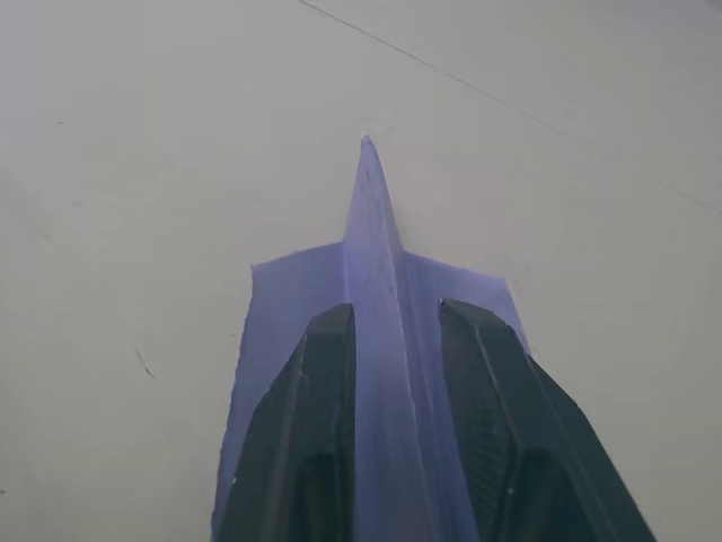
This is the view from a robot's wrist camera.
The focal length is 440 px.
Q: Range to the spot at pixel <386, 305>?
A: Approximately 11.6 centimeters
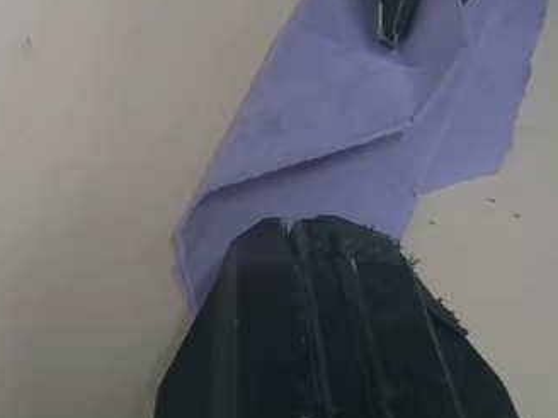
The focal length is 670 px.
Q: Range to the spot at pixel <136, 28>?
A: Approximately 10.8 centimeters
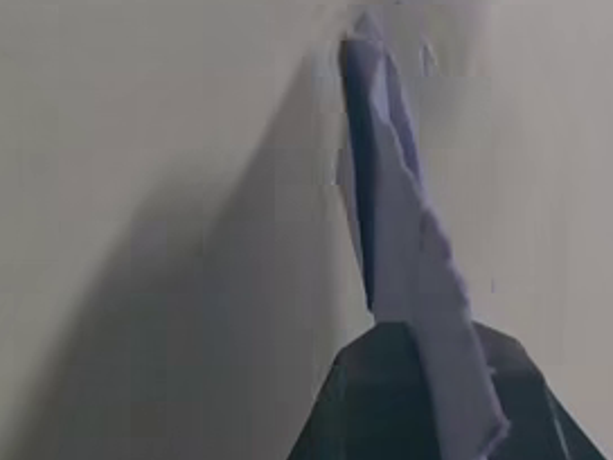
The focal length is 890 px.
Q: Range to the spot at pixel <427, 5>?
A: Approximately 23.5 centimeters
